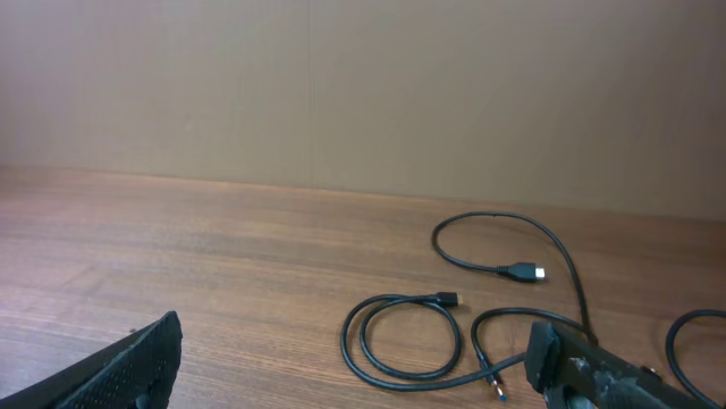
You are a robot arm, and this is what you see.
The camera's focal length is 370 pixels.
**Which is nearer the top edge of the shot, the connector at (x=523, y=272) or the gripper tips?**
the connector at (x=523, y=272)

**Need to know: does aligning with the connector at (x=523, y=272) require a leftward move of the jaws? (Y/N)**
N

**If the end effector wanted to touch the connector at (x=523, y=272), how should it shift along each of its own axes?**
0.183 meters to the right, 0.171 meters down, 0.274 meters forward

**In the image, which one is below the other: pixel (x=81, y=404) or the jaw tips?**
pixel (x=81, y=404)

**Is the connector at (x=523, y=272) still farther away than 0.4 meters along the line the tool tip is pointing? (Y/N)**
N

